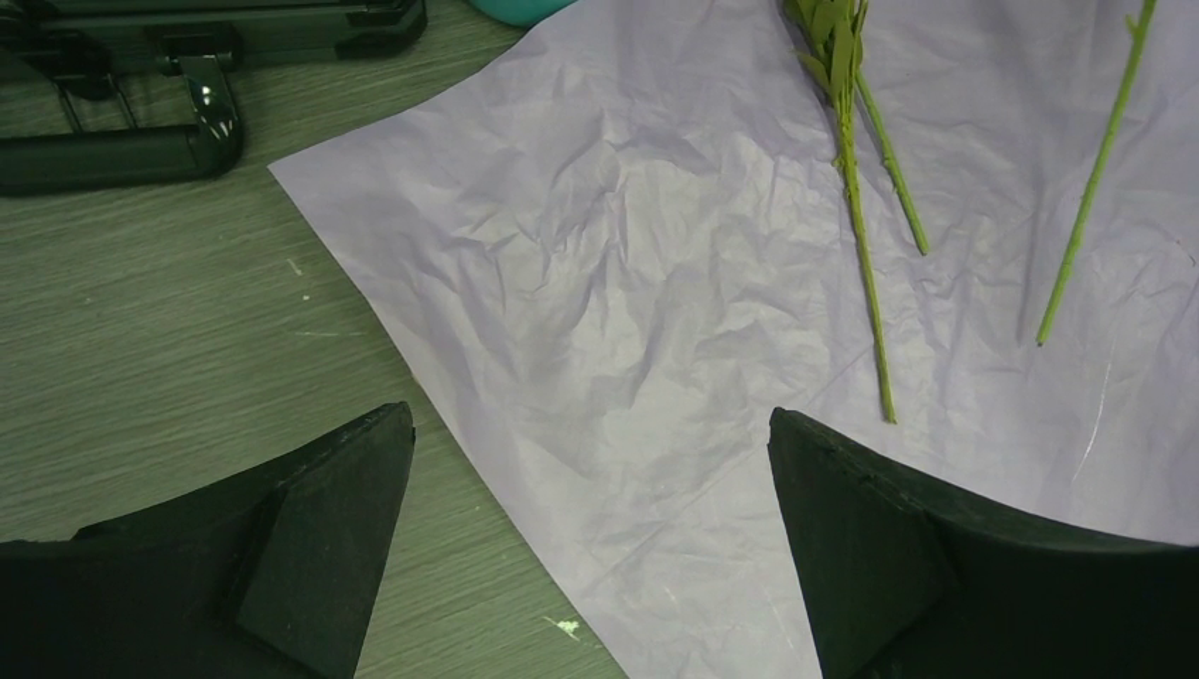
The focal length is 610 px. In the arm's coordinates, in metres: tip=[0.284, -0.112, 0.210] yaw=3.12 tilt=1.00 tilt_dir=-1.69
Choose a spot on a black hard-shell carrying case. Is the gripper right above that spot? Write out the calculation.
Black hard-shell carrying case: pixel (77, 43)
Where the gripper would land: (539, 415)
Gap right in the picture ≈ -0.216 m
Gap up in the picture ≈ 0.167 m
Picture right, in the arm's axes = (cos(yaw), sin(yaw)) = (cos(3.12), sin(3.12)) = (-1.000, 0.022)
Picture up, in the arm's axes = (-sin(yaw), cos(yaw)) = (-0.022, -1.000)
Move = gap right * picture right + gap up * picture up = -0.216 * (-1.000, 0.022) + 0.167 * (-0.022, -1.000) = (0.212, -0.172) m
New position = tip + move = (0.284, -0.112) + (0.212, -0.172) = (0.496, -0.284) m
Distance to move = sqrt(0.212^2 + (-0.172)^2) = 0.273 m
Lined up (within 0.02 m)? 0.273 >= 0.02, so no
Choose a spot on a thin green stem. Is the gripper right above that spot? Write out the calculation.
Thin green stem: pixel (1104, 152)
Where the gripper would land: (539, 415)
Gap right in the picture ≈ 0.367 m
Gap up in the picture ≈ 0.173 m
Picture right, in the arm's axes = (cos(yaw), sin(yaw)) = (cos(3.12), sin(3.12)) = (-1.000, 0.022)
Picture up, in the arm's axes = (-sin(yaw), cos(yaw)) = (-0.022, -1.000)
Move = gap right * picture right + gap up * picture up = 0.367 * (-1.000, 0.022) + 0.173 * (-0.022, -1.000) = (-0.371, -0.165) m
New position = tip + move = (0.284, -0.112) + (-0.371, -0.165) = (-0.087, -0.277) m
Distance to move = sqrt((-0.371)^2 + (-0.165)^2) = 0.406 m
Lined up (within 0.02 m)? 0.406 >= 0.02, so no
